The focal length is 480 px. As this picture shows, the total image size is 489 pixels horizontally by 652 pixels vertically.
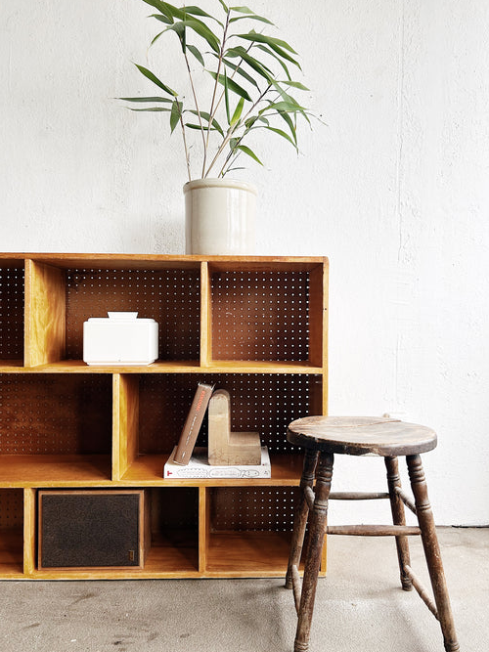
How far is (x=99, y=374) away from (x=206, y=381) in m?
0.47

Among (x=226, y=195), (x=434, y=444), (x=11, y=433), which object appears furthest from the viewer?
(x=11, y=433)

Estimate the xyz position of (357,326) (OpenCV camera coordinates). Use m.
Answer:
(0.51, 0.00, 2.18)

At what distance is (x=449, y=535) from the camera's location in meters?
2.11

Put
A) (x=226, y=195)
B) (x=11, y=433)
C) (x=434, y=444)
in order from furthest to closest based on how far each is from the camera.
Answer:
(x=11, y=433) → (x=226, y=195) → (x=434, y=444)

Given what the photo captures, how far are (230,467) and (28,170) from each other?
1536 millimetres

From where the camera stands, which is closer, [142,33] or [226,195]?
[226,195]

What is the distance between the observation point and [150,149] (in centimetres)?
214

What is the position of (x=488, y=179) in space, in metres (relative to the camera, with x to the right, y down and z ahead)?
(1.11, -0.67, 2.19)

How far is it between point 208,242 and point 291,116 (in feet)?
2.73

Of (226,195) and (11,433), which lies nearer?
(226,195)

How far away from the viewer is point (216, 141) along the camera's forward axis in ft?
7.02

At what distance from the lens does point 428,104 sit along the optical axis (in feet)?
7.14

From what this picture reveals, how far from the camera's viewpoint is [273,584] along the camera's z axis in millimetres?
1732

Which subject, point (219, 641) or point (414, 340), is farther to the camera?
point (414, 340)

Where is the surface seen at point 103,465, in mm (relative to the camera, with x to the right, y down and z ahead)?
(-566, 561, 1936)

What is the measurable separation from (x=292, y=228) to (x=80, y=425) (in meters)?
1.27

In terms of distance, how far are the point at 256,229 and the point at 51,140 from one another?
3.20 ft

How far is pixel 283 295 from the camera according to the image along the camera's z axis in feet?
6.94

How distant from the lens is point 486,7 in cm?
218

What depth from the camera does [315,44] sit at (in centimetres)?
215

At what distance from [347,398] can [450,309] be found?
2.03 ft

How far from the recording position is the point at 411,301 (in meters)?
2.18
